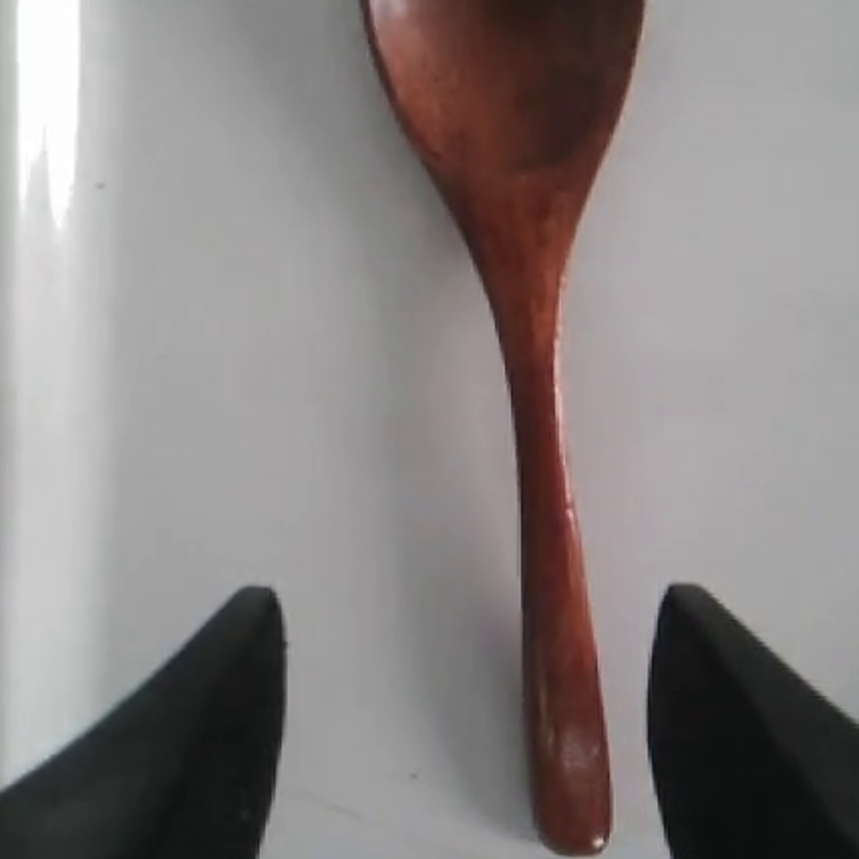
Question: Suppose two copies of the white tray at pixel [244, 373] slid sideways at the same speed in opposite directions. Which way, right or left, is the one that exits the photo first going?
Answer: left

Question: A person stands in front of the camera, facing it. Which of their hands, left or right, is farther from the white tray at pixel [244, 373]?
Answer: left

